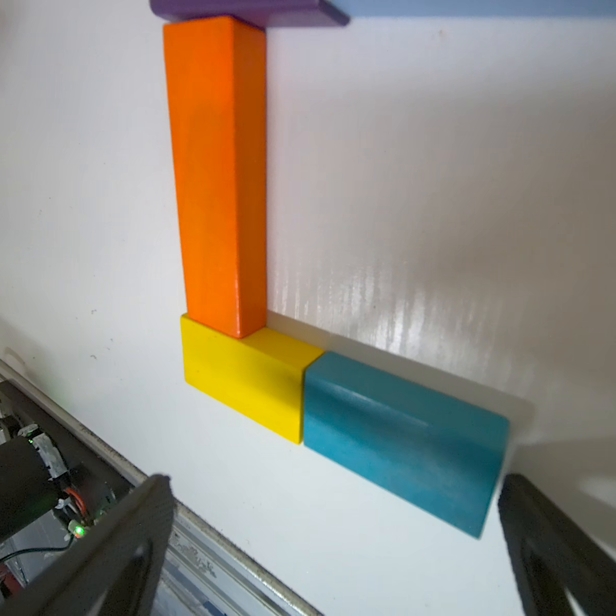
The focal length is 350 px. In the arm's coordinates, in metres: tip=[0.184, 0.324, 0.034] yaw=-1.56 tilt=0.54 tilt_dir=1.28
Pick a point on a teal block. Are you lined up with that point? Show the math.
Teal block: pixel (403, 442)
Where the gripper would land: (358, 459)
Error right in the picture ≈ 0.014 m
Error up in the picture ≈ 0.012 m
Picture right, in the arm's axes = (cos(yaw), sin(yaw)) = (cos(-1.56), sin(-1.56)) = (0.011, -1.000)
Picture up, in the arm's axes = (-sin(yaw), cos(yaw)) = (1.000, 0.011)
Move = error right * picture right + error up * picture up = 0.014 * (0.011, -1.000) + 0.012 * (1.000, 0.011) = (0.012, -0.014) m
Goal = tip + move = (0.184, 0.324) + (0.012, -0.014) = (0.196, 0.310) m
Length of the move = sqrt(0.012^2 + (-0.014)^2) = 0.018 m
Lined up (within 0.02 m)? 0.018 < 0.02, so yes
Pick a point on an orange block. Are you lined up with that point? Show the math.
Orange block: pixel (217, 175)
Where the gripper would land: (358, 459)
Error right in the picture ≈ -0.050 m
Error up in the picture ≈ 0.081 m
Picture right, in the arm's axes = (cos(yaw), sin(yaw)) = (cos(-1.56), sin(-1.56)) = (0.011, -1.000)
Picture up, in the arm's axes = (-sin(yaw), cos(yaw)) = (1.000, 0.011)
Move = error right * picture right + error up * picture up = -0.050 * (0.011, -1.000) + 0.081 * (1.000, 0.011) = (0.080, 0.051) m
Goal = tip + move = (0.184, 0.324) + (0.080, 0.051) = (0.264, 0.375) m
Length of the move = sqrt(0.080^2 + 0.051^2) = 0.095 m
Lined up (within 0.02 m)? 0.095 >= 0.02, so no
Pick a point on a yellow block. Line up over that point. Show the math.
Yellow block: pixel (244, 384)
Where the gripper would land: (358, 459)
Error right in the picture ≈ -0.047 m
Error up in the picture ≈ 0.013 m
Picture right, in the arm's axes = (cos(yaw), sin(yaw)) = (cos(-1.56), sin(-1.56)) = (0.011, -1.000)
Picture up, in the arm's axes = (-sin(yaw), cos(yaw)) = (1.000, 0.011)
Move = error right * picture right + error up * picture up = -0.047 * (0.011, -1.000) + 0.013 * (1.000, 0.011) = (0.012, 0.047) m
Goal = tip + move = (0.184, 0.324) + (0.012, 0.047) = (0.196, 0.371) m
Length of the move = sqrt(0.012^2 + 0.047^2) = 0.049 m
Already lined up (within 0.02 m)? 0.049 >= 0.02, so no
